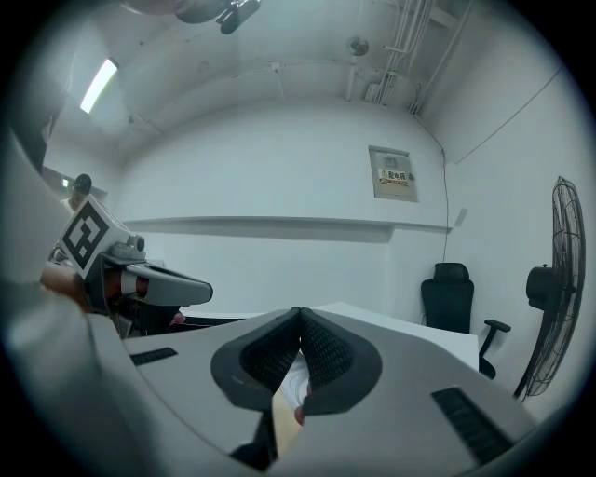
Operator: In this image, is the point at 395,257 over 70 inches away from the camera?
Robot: No
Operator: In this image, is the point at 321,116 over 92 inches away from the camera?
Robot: No
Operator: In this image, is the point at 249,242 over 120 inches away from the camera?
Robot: No
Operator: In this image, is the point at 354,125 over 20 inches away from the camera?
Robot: Yes
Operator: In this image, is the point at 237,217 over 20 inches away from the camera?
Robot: Yes
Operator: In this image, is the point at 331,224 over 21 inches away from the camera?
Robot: Yes
